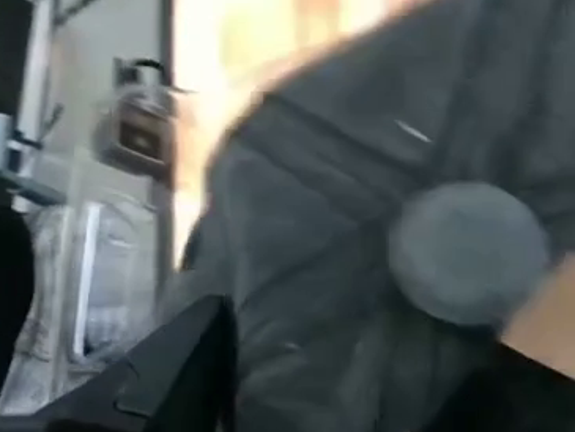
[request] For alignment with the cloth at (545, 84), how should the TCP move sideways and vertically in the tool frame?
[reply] 3.4 cm right and 4.9 cm up
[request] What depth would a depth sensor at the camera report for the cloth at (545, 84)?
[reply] 7.6 cm
